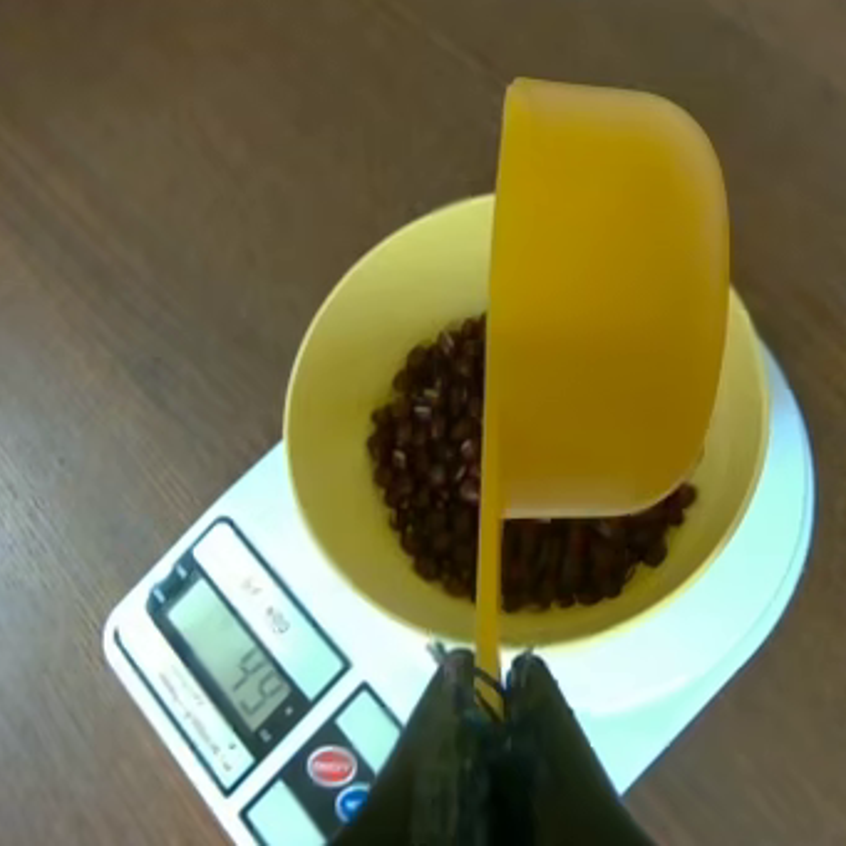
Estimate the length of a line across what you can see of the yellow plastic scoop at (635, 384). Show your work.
True size ≈ 2.8 cm
Opposite edges: (488, 378), (716, 388)
Size in the image = √((716 − 488)² + (388 − 378)²) = 228 px
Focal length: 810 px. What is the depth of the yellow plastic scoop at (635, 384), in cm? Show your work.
Distance from the camera = focal length × true size / size in the image = 810 × 2.8 / 228 = 9.9 cm
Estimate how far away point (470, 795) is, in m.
0.07
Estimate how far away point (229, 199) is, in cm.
34.0
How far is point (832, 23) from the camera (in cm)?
32.7
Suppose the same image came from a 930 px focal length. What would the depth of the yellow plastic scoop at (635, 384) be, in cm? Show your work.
Distance from the camera = focal length × true size / size in the image = 930 × 2.8 / 228 = 11.4 cm
